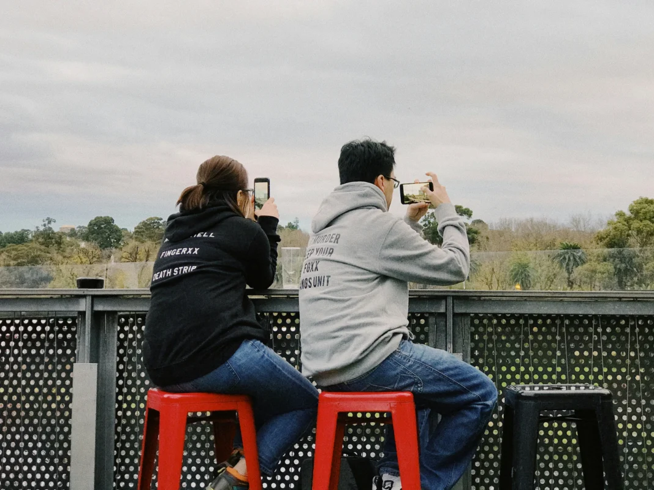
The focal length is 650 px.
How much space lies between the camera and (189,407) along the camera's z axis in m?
2.05

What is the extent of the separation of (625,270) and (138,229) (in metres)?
18.5

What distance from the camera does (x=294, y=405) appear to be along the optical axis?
2168 millimetres

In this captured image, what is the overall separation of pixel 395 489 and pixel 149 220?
9.72m

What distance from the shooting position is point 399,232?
2074 mm

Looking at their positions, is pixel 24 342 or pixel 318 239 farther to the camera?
pixel 24 342

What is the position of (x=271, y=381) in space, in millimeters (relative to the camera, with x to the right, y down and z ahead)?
(-178, 437, 2086)

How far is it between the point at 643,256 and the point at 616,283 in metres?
4.80

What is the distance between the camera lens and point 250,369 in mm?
2062

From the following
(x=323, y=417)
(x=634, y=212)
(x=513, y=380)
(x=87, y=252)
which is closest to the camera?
(x=323, y=417)

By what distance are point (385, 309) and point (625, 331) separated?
1097 millimetres

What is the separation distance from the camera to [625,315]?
2551 mm

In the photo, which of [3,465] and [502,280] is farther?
[502,280]

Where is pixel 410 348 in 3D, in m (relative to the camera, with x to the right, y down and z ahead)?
(0.26, 0.33, 2.07)

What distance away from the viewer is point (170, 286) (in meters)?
2.15

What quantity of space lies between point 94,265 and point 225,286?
11.0 meters

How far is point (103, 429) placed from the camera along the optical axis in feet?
8.89

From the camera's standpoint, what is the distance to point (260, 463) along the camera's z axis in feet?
7.10

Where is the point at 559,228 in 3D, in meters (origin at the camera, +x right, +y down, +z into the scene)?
(7.51, -0.52, 21.09)

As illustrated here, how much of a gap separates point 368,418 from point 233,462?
471mm

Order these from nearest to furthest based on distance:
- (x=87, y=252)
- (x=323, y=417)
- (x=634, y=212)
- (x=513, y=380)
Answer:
(x=323, y=417)
(x=513, y=380)
(x=87, y=252)
(x=634, y=212)

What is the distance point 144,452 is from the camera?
2.32 metres

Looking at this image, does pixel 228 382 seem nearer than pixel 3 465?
Yes
